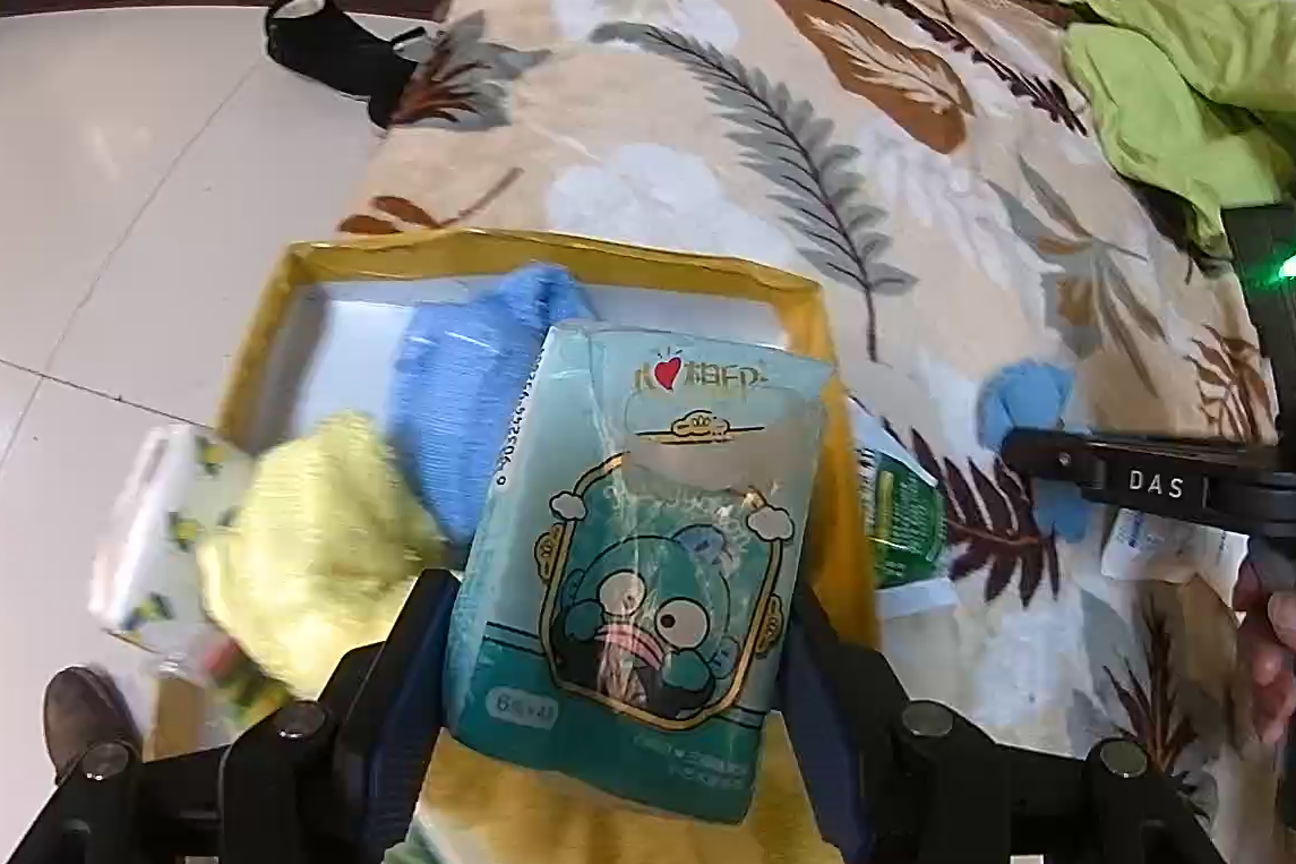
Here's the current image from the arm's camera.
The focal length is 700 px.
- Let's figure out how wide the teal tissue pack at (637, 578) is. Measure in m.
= 0.051
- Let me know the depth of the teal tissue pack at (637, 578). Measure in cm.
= 10.4
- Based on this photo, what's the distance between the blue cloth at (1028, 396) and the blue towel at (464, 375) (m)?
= 0.231
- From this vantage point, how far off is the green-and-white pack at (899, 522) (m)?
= 0.229
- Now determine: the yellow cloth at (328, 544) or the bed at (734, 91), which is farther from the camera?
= bed
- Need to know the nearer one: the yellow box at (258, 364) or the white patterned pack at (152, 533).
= white patterned pack
